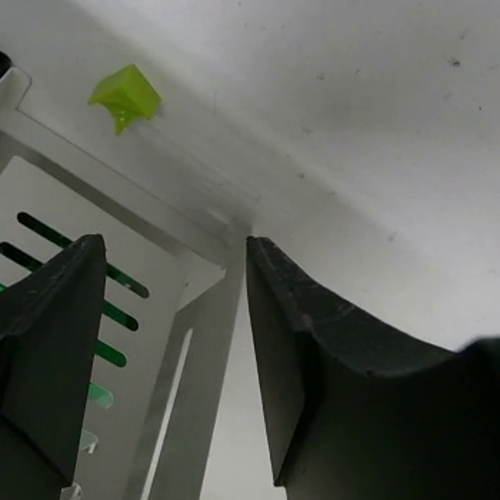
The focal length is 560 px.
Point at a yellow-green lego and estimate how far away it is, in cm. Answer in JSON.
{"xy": [127, 93], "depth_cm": 17.8}
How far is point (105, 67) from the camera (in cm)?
18.5
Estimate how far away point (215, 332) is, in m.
0.192
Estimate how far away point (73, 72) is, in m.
0.189
